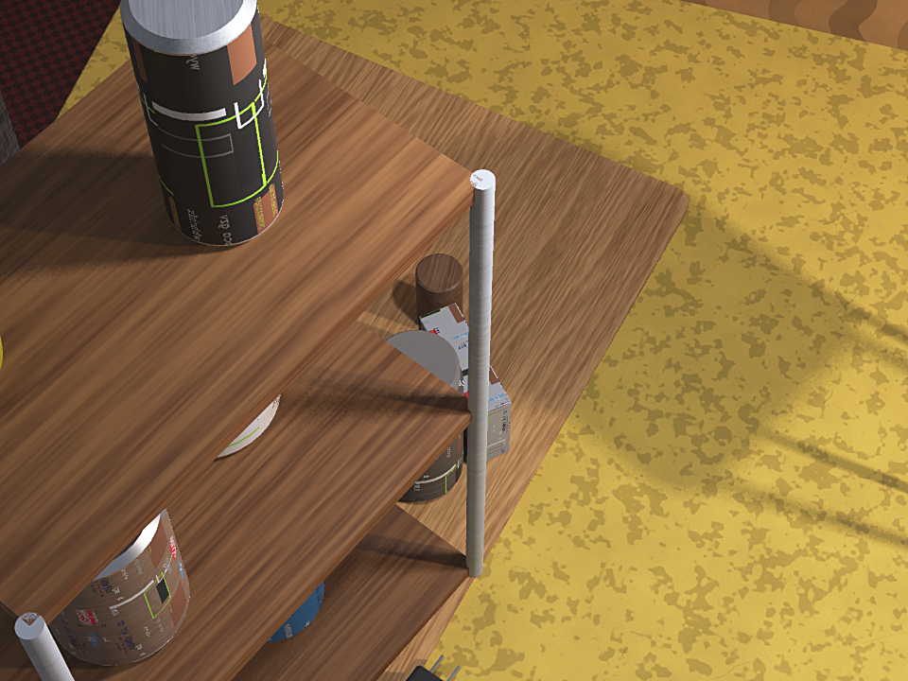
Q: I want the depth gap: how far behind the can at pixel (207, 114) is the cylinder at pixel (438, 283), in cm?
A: 51.0
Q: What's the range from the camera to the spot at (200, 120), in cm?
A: 69.1
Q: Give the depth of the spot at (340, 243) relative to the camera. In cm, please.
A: 77.0
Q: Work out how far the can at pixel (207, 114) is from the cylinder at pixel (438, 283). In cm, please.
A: 52.0
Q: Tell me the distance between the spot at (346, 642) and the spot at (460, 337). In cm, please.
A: 21.7
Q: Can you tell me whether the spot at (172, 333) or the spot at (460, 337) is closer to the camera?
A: spot at (172, 333)
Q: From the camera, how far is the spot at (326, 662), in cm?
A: 109.9
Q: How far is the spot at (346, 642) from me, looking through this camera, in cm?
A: 110.6
